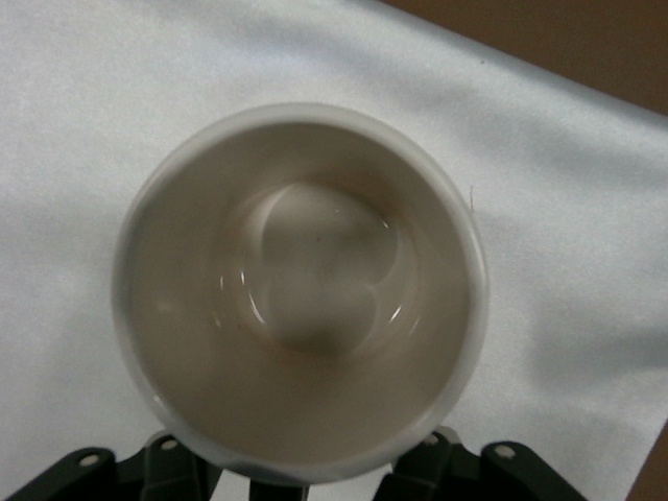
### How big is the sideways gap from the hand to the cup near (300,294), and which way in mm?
Left by 4 millimetres.

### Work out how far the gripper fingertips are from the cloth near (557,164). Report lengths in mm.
Roughly 142 millimetres.

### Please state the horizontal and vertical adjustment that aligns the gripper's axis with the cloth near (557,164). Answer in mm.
Right by 104 millimetres, up by 96 millimetres.

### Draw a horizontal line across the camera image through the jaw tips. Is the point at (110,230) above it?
Yes.

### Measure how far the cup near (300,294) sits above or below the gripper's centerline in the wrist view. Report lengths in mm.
Up by 41 millimetres.

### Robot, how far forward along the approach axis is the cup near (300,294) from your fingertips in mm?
Roughly 12 millimetres.

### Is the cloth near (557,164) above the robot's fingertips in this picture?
Yes.

